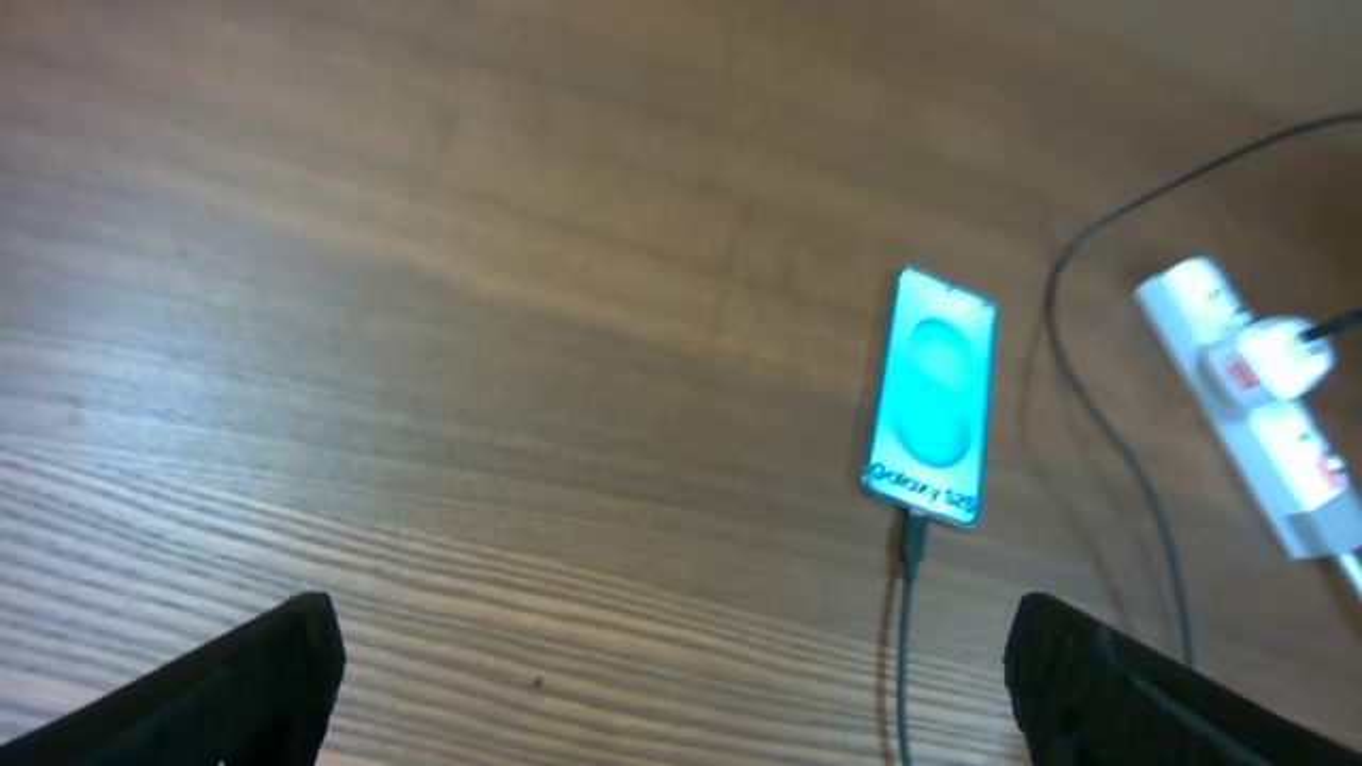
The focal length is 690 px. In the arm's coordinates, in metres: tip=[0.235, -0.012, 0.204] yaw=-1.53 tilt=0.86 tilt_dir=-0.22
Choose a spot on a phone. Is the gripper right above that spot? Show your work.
Phone: pixel (928, 422)
Going straight down, the gripper lands at: (530, 640)
Error right in the image ≈ 0.208 m
Error up in the image ≈ 0.118 m
Image right, in the arm's axes = (cos(yaw), sin(yaw)) = (cos(-1.53), sin(-1.53)) = (0.041, -0.999)
Image up, in the arm's axes = (-sin(yaw), cos(yaw)) = (0.999, 0.041)
Move = error right × image right + error up × image up = 0.208 × (0.041, -0.999) + 0.118 × (0.999, 0.041) = (0.126, -0.203) m
Goal = tip + move = (0.235, -0.012) + (0.126, -0.203) = (0.361, -0.215) m
Distance to move = √(0.126² + (-0.203)²) = 0.239 m
Lined up (within 0.02 m)? 0.239 ≥ 0.02, so no
